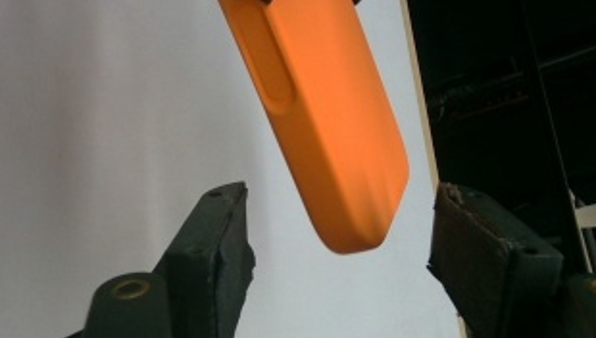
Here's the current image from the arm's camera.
Let me know the depth of the case at 322,115. Use centimeters. Roughly is fine. Tell me briefly. -> I'd say 9 cm.
Let me know the depth of the spot at pixel 449,113. Use centimeters. Roughly is fine. Tell me briefly. -> I'd say 199 cm.
Let me know the depth of the spot at pixel 33,184. Use centimeters. Roughly is fine. Tell me briefly. -> I'd say 15 cm.
